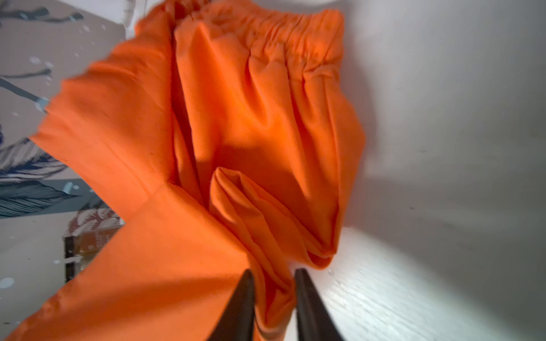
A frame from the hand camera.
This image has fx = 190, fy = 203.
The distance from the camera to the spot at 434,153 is 9.2 cm.
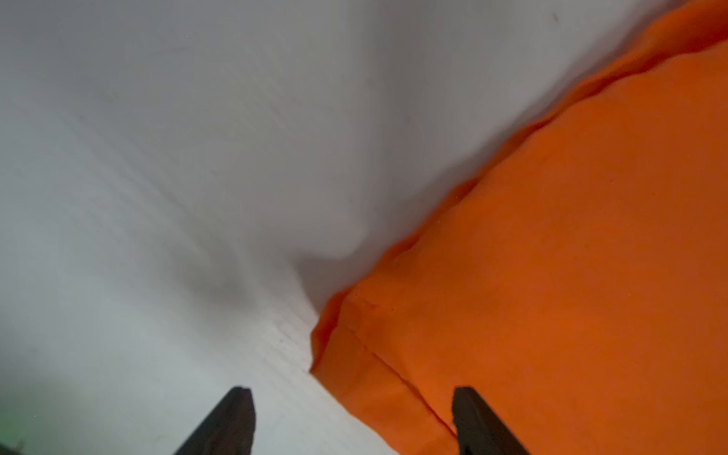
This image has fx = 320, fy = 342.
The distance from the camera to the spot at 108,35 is 8.8 cm.
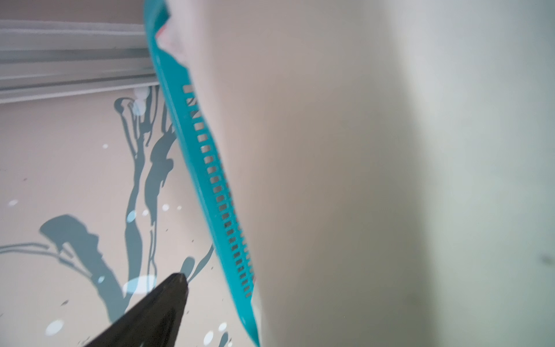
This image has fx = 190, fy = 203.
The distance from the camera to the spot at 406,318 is 6.9 cm.
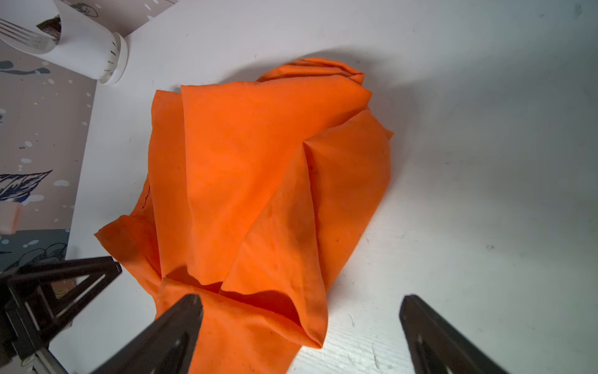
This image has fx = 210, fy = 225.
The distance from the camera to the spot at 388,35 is 20.5 cm.
